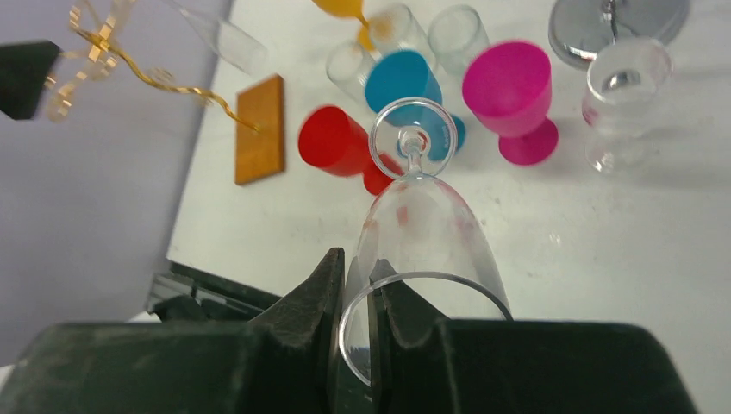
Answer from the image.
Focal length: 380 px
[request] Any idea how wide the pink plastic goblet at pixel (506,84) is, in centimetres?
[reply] 7.4 cm
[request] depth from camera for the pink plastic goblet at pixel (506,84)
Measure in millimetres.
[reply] 384 mm
